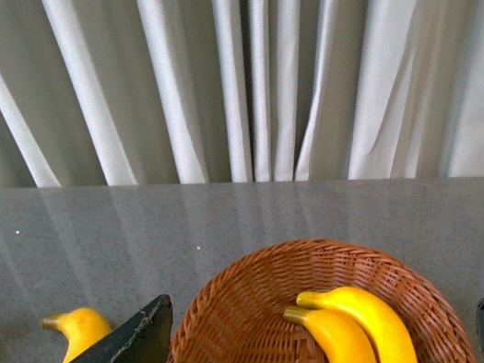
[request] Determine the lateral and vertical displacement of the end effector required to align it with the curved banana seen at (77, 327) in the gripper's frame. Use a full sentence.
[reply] In the gripper frame, pointing the fingers straight at the curved banana seen at (77, 327) calls for a shift of 8.7 inches to the left and 7.7 inches down.
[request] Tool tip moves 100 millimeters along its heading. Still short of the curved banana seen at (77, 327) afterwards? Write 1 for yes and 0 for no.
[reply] 1
